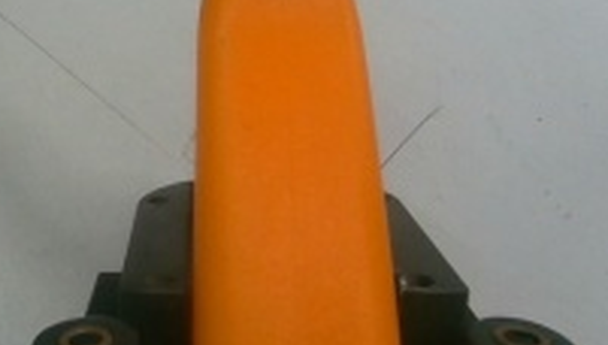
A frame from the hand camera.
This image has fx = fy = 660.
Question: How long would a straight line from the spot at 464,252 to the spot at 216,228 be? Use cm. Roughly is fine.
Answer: 14 centimeters

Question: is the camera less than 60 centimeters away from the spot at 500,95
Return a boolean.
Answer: true

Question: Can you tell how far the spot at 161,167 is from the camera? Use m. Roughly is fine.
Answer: 0.21 meters

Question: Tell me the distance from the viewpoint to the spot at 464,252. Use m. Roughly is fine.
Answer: 0.20 meters

